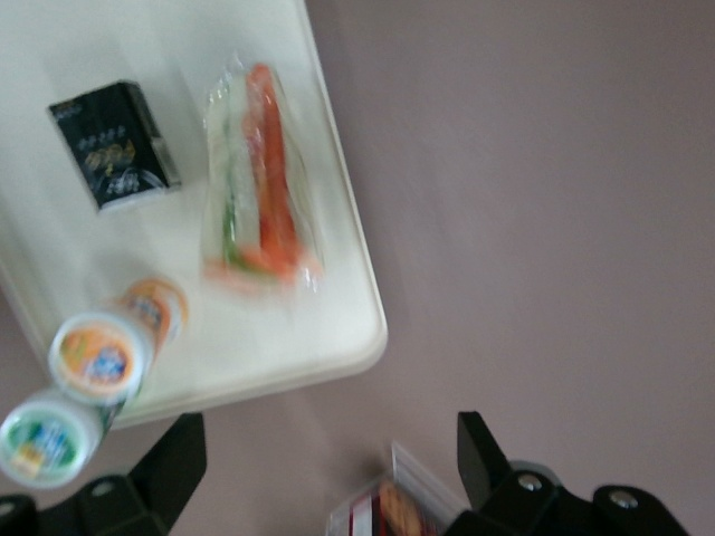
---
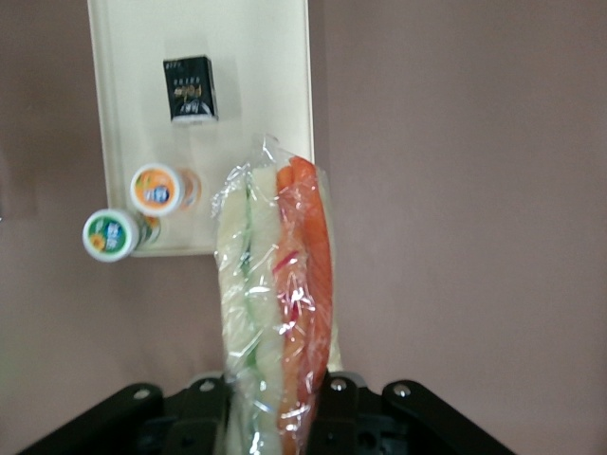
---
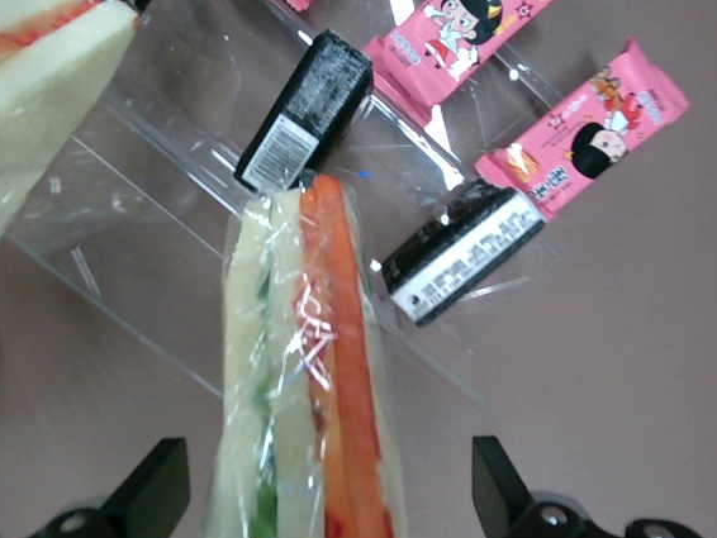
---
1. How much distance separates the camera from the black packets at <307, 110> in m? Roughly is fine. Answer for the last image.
0.20 metres
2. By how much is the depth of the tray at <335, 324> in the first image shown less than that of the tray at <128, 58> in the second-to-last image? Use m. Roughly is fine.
0.11 metres
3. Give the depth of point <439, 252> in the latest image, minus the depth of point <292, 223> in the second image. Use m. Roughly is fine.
0.07 metres
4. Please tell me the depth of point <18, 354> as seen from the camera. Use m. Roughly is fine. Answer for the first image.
0.34 metres
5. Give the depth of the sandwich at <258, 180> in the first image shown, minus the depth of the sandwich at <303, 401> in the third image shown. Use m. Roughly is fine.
0.11 metres
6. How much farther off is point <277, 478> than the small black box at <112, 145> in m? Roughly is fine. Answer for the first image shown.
0.11 metres
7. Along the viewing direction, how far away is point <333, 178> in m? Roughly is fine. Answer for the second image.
0.47 metres
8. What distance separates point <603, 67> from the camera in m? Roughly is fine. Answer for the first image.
0.30 metres
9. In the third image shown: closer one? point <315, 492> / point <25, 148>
Point <315, 492>
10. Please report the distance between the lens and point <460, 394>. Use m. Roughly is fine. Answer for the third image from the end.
0.36 metres
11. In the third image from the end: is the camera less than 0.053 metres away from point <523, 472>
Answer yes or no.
No
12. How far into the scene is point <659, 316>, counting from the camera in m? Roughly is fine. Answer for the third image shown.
0.37 metres
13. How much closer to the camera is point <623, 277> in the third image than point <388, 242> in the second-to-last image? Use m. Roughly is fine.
0.11 metres
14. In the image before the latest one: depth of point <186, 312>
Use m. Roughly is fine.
0.49 metres
